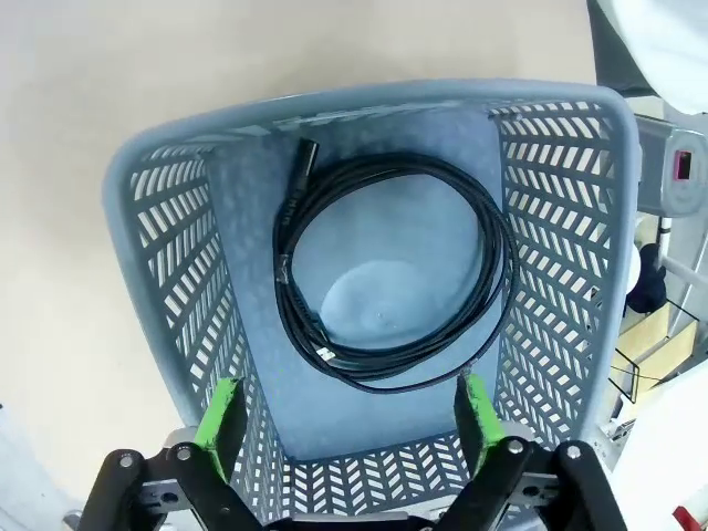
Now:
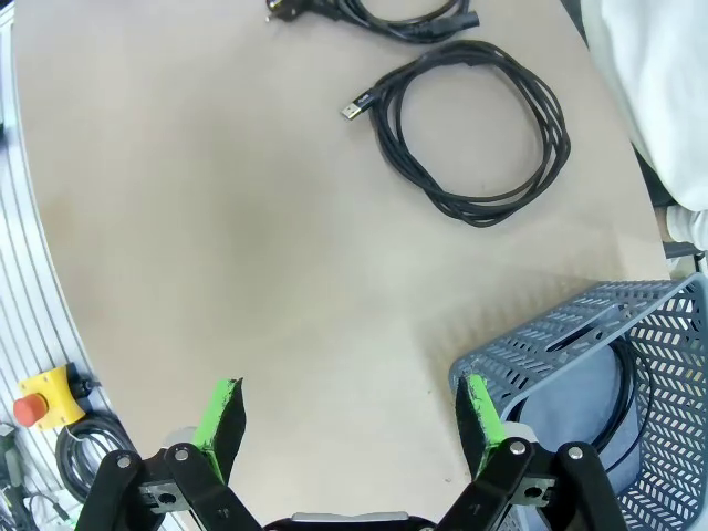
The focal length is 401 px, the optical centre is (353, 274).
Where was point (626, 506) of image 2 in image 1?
hidden
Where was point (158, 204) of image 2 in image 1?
out of view
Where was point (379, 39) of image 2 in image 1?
out of view
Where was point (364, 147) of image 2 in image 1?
out of view
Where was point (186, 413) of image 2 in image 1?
out of view
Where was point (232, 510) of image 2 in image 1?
on the gripper
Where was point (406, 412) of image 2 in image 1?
hidden
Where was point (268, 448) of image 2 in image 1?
[10, 216]
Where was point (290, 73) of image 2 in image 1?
out of view
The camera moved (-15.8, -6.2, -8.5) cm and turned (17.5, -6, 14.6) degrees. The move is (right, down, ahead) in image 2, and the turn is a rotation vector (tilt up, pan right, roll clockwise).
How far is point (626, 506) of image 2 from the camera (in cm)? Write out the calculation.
Match in image 1: hidden, so can't triangulate
Depth by eye ≈ 34.7 cm
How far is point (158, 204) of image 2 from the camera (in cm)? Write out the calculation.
Match in image 1: out of view, so can't triangulate
Depth by eye ≈ 31.2 cm
